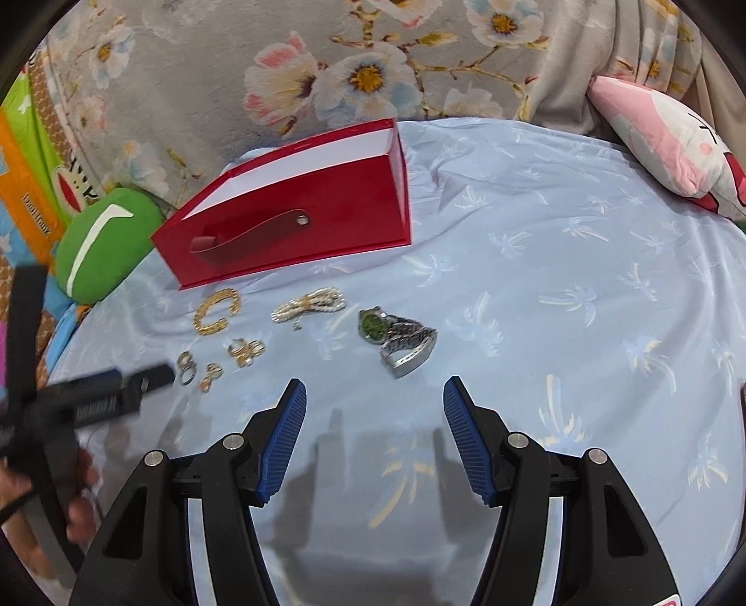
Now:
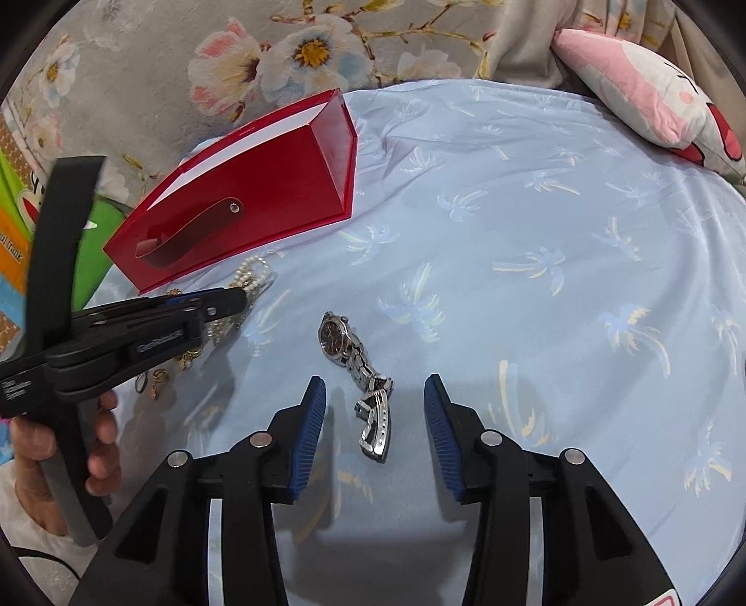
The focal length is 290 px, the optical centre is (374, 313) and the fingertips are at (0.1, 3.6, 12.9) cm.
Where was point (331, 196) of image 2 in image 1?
[396, 222]
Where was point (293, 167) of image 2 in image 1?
[364, 190]
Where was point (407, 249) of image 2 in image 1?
[466, 278]
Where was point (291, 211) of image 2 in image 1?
[354, 231]
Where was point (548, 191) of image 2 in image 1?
[582, 237]
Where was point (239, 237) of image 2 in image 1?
[299, 247]
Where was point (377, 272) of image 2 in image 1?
[441, 296]
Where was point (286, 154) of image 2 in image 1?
[360, 177]
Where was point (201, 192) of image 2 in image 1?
[265, 200]
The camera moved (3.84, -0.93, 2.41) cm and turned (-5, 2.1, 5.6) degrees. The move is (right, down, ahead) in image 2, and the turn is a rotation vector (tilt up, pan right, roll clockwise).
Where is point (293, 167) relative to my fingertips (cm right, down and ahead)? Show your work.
Same point in image 1: (364, 190)
Lens distortion: too large to triangulate
Estimated depth ~ 20.8 cm
Right of the camera ~ -6.6 cm
Down from the camera ~ -11.9 cm
Offset = (right, down, depth) - fingertips = (-6.6, -11.9, 20.8) - (0.1, 3.6, 12.9) = (-6.7, -15.5, 7.9) cm
Between the fingers? no
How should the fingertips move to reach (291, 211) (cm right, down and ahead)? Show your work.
Same point in image 1: (354, 231)
Lens distortion: too large to triangulate
Estimated depth ~ 24.4 cm
Right of the camera ~ -7.6 cm
Down from the camera ~ -9.2 cm
Offset = (right, down, depth) - fingertips = (-7.6, -9.2, 24.4) - (0.1, 3.6, 12.9) = (-7.7, -12.8, 11.5) cm
Between the fingers? no
